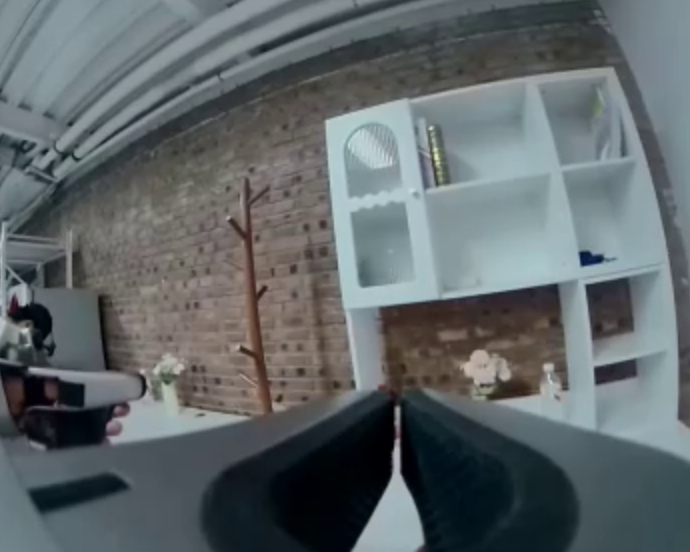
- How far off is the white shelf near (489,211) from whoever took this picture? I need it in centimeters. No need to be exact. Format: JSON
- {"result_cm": 99}
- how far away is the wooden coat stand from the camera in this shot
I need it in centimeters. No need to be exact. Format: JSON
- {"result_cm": 98}
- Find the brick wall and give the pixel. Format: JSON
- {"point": [177, 251]}
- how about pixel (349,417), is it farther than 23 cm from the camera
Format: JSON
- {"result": false}
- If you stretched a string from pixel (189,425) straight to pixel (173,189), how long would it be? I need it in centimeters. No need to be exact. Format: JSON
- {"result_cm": 135}
